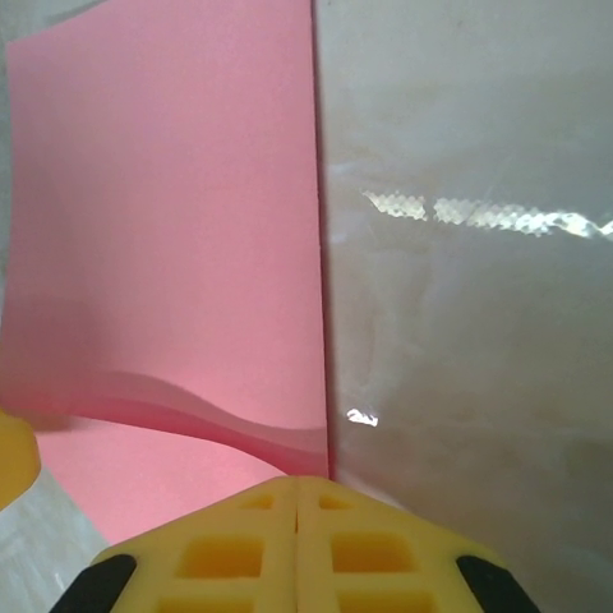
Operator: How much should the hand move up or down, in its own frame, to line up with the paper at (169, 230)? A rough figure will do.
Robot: 0.04m up
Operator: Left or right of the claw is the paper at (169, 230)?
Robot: left
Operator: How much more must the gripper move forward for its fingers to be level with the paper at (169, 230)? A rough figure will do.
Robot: around 0.04m
